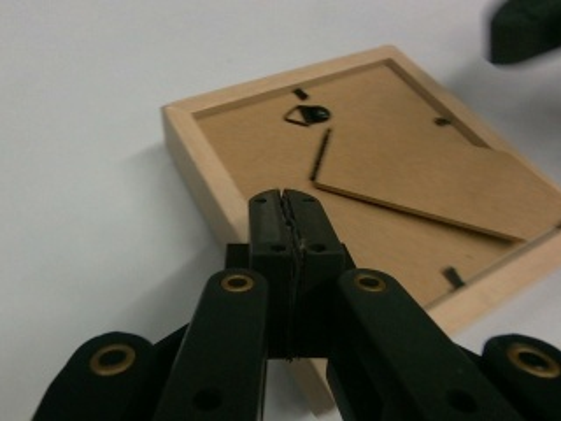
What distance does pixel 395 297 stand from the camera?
0.233 ft

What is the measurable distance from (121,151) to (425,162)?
128mm

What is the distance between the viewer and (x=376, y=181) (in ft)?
0.439

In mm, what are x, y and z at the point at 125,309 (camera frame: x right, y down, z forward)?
(-54, 35, 129)

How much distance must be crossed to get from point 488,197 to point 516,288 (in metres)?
0.039

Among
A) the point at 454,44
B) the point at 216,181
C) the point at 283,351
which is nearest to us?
the point at 283,351

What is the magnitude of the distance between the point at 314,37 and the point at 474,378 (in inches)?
9.00

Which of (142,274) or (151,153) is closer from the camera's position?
(142,274)

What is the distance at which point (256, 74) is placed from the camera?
0.212 metres

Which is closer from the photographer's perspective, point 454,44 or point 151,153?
point 151,153

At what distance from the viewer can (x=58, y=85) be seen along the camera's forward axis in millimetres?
185

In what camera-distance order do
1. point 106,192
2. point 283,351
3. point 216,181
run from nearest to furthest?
point 283,351 < point 216,181 < point 106,192

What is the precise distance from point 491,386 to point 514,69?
0.258 meters

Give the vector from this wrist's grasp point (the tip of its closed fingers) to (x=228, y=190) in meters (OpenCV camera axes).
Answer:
(-0.016, -0.014, 0.009)

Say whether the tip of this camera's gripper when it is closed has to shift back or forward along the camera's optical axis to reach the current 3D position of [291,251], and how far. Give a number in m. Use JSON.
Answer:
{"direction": "back", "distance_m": 0.034}

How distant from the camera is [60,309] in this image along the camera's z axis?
0.125m

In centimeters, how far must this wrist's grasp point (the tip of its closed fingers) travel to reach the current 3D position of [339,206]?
2.5

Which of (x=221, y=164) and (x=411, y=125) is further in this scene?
(x=411, y=125)

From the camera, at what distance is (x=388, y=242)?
11.8 cm

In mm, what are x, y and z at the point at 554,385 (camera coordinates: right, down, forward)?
(38, 24, 56)

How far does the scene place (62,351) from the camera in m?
0.118

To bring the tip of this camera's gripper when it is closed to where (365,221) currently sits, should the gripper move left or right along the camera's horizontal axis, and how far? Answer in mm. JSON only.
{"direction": "right", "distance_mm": 27}

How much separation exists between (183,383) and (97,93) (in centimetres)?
17.9

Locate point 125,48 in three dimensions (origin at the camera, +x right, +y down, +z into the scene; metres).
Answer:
(-0.089, -0.093, 0.209)

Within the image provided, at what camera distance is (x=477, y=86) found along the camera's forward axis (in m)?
0.235

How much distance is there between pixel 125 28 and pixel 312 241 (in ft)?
0.675

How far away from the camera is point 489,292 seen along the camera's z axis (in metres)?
0.114
